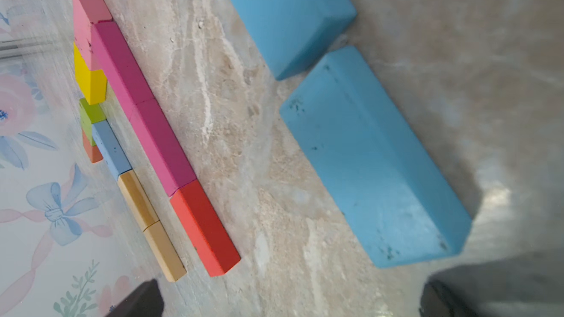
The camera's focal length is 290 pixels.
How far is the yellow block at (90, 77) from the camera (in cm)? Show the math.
Physical span ≈ 5.7 cm
Endpoints: (73, 43), (102, 101)
Apparent span = √((102 - 73)² + (101 - 43)²) = 65 px
Distance = focal length × physical span / apparent span = 290 × 5.7 / 65 = 25.4 cm
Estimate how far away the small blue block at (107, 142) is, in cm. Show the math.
Physical span ≈ 5.9 cm
Endpoints: (97, 122), (122, 173)
Apparent span = √((122 - 97)² + (173 - 122)²) = 57 px
Distance = focal length × physical span / apparent span = 290 × 5.9 / 57 = 30.0 cm
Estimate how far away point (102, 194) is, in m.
0.520
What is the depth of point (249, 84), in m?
0.127
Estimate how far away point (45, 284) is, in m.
0.597
